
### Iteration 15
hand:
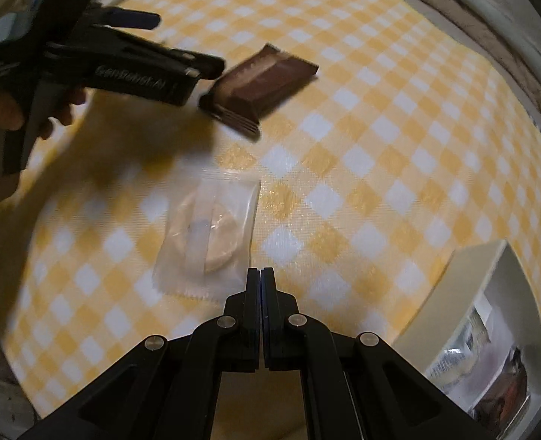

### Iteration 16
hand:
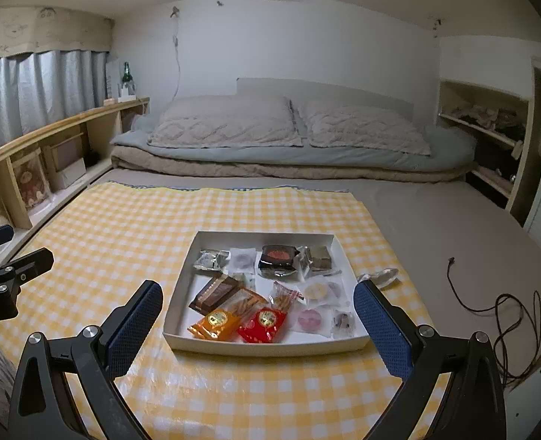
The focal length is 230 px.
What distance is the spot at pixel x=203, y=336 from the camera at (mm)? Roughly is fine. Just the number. 304
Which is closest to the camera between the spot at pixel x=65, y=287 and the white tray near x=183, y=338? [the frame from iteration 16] white tray near x=183, y=338
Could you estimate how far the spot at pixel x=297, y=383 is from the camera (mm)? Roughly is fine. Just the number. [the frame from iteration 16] 263
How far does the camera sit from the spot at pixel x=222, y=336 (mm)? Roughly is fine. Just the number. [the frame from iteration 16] 305
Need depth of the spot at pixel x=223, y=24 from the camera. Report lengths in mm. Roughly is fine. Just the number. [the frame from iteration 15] 185
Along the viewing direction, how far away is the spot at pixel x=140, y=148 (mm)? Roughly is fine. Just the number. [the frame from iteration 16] 857
